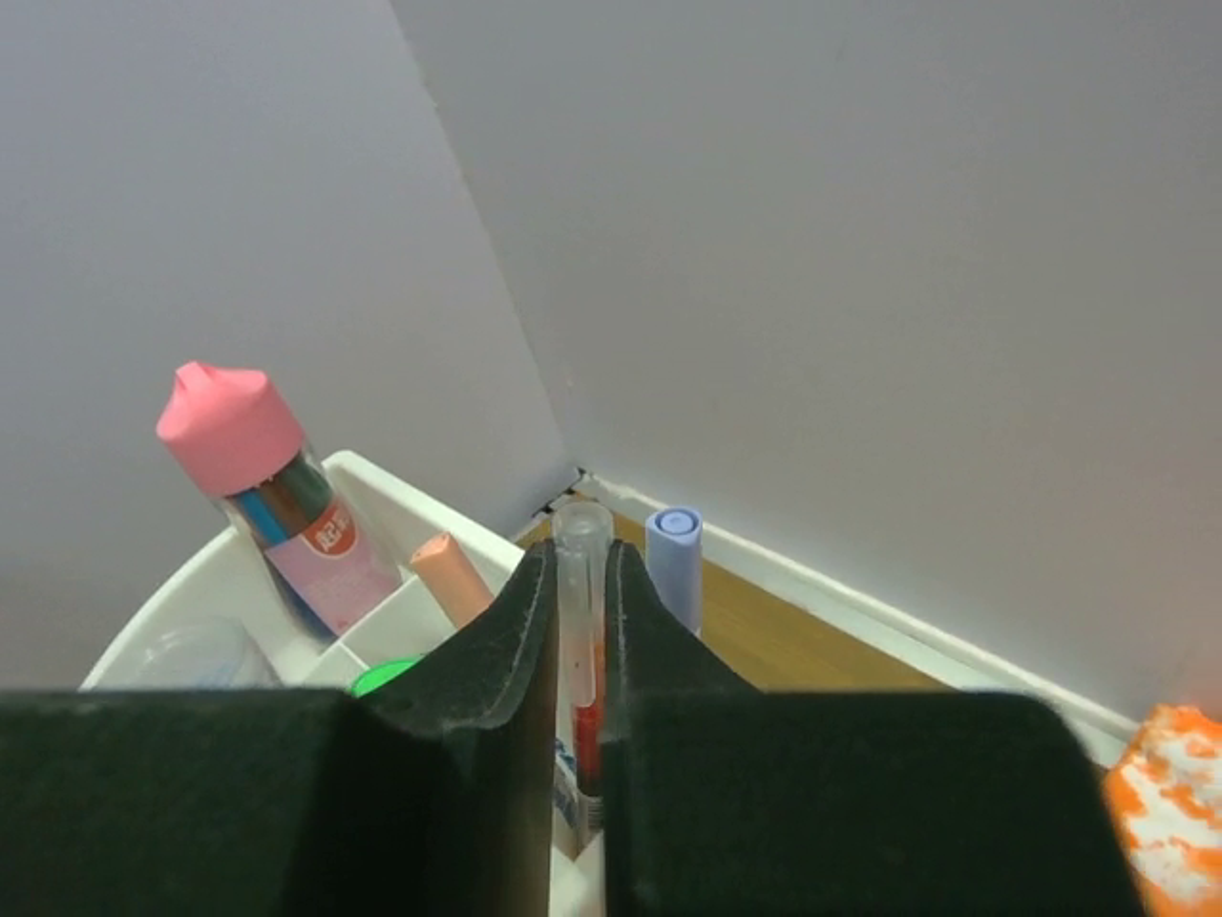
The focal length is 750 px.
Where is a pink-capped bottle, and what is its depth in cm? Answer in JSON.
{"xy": [226, 425], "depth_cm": 25.9}
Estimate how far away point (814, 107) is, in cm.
34.8
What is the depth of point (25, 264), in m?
0.434
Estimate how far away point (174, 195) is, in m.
0.472
